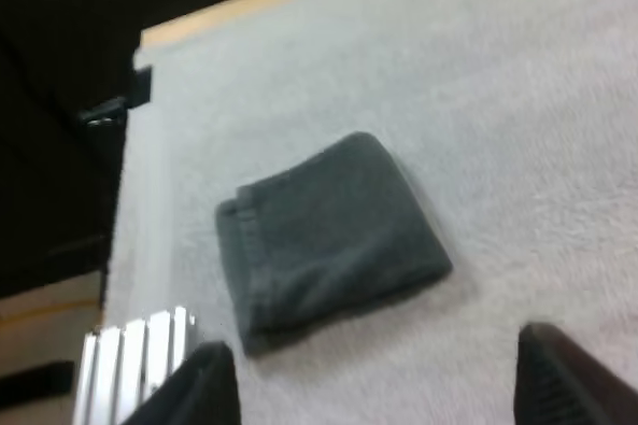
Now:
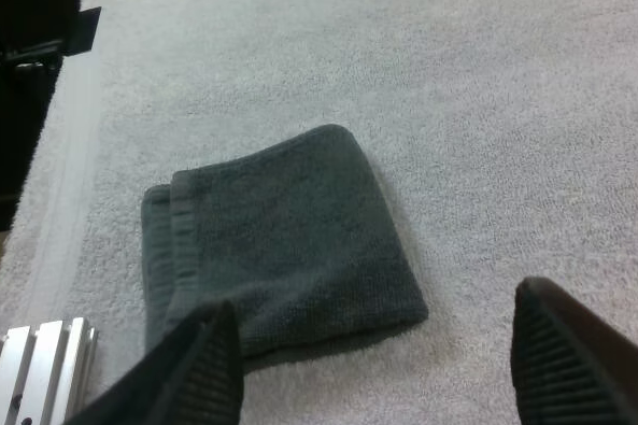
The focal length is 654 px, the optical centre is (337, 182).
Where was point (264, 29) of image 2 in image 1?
[291, 63]
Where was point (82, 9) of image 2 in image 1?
[136, 68]
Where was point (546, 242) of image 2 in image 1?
[542, 200]
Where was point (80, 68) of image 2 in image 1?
[144, 117]
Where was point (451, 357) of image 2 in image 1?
[475, 298]
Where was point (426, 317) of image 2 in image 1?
[452, 270]
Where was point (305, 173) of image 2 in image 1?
[341, 173]
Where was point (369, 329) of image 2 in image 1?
[408, 286]
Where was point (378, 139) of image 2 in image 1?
[397, 138]
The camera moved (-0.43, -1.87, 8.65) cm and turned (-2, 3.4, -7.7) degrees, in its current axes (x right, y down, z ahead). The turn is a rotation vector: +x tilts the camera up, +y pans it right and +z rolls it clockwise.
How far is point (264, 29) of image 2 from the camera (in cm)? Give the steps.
In image 1: (291, 63)
Lens distortion: small
Corrected for the turn = (291, 63) rotated by (2, -3.4, 7.7) degrees = (270, 31)
Disparity in x = 270 - 264 = 6 px, too small to triangulate
Estimated depth ≈ 51.5 cm
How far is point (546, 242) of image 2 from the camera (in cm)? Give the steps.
In image 1: (542, 200)
Lens distortion: small
Corrected for the turn = (542, 200) rotated by (2, -3.4, 7.7) degrees = (497, 201)
Disparity in x = 497 - 546 = -49 px
Pixels from centre = 497 - 337 = 160 px
Depth = (focal length · move right - pixels from centre · move ahead) / disparity = (654 · (-0.43) - 160 · 8.65) / (-49) = (-281.22 - 1384) / (-49) = -1665.22 / (-49) = 34.0 cm
